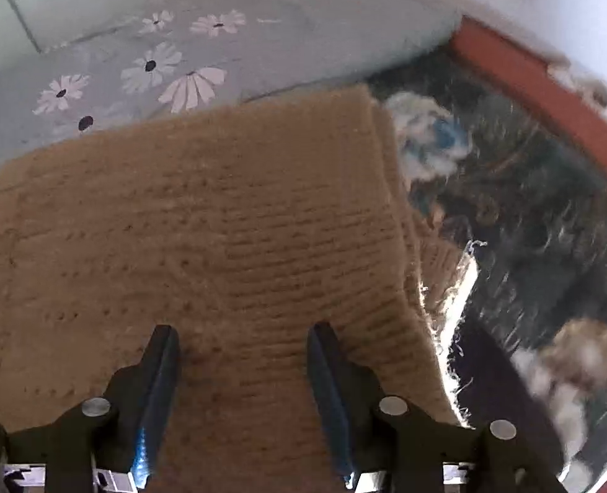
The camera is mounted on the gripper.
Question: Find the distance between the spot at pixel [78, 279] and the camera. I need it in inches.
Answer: 5.3

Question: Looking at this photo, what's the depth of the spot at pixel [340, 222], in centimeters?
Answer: 13.4

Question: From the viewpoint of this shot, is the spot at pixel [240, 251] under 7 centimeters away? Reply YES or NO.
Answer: NO.

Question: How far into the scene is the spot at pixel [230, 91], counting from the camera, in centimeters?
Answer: 50.9

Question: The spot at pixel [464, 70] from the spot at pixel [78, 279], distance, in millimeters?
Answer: 622

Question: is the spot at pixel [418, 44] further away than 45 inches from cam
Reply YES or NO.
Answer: NO.

